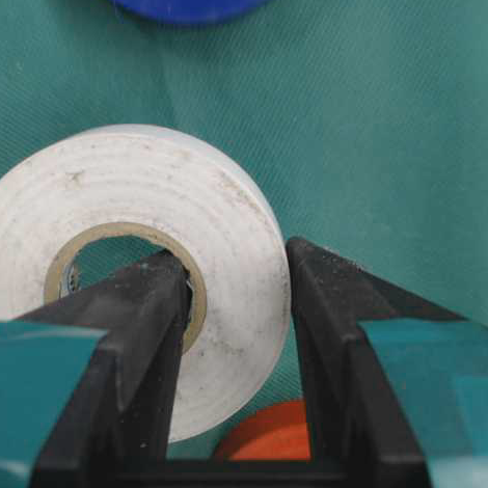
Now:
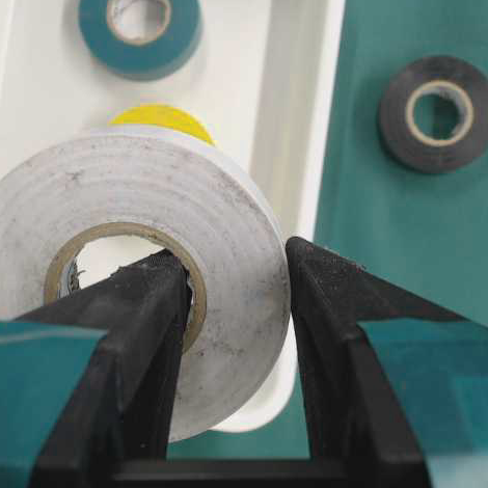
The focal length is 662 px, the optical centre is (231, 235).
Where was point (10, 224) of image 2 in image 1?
moved
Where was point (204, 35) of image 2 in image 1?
out of view
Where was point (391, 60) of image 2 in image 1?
out of view
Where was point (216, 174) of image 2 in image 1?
moved
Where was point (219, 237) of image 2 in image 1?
moved
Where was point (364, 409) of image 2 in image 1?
on the gripper
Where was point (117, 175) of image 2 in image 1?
moved
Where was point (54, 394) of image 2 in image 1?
on the gripper
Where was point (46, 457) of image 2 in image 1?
on the gripper
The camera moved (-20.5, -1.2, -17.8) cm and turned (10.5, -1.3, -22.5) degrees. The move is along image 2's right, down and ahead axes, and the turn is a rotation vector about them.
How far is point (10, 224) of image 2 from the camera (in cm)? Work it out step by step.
Match in image 1: it moved, so can't triangulate
Depth by eye ≈ 14.1 cm
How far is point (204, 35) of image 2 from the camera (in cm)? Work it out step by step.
Match in image 1: out of view, so can't triangulate
Depth by eye ≈ 40.4 cm
